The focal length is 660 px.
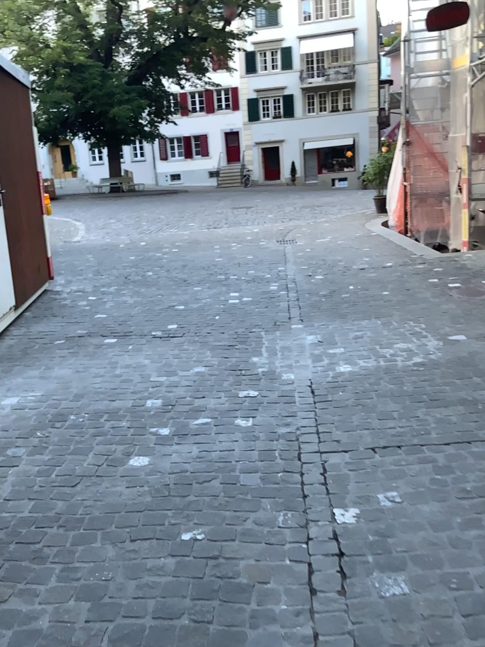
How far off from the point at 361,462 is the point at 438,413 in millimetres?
671

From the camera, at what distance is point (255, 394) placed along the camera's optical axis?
388 cm

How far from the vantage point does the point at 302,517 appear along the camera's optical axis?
8.22ft

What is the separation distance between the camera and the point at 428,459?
2884 millimetres

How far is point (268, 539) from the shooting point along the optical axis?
93.1 inches

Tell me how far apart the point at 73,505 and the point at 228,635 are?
1005 millimetres

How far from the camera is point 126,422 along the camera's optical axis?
139 inches

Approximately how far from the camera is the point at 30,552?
2326 millimetres

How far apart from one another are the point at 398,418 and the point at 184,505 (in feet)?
4.18

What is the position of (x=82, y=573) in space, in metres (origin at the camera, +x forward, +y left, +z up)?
(2.19, 0.53, -0.84)

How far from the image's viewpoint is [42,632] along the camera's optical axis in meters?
1.92

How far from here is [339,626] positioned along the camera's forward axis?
191 cm

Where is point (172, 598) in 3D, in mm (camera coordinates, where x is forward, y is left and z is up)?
(2055, 219, -860)

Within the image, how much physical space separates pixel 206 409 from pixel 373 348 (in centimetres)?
146

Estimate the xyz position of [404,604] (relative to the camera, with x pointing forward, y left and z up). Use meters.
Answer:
(1.97, -0.48, -0.83)

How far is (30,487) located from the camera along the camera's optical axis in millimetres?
2813

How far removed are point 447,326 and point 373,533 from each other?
2.82 meters
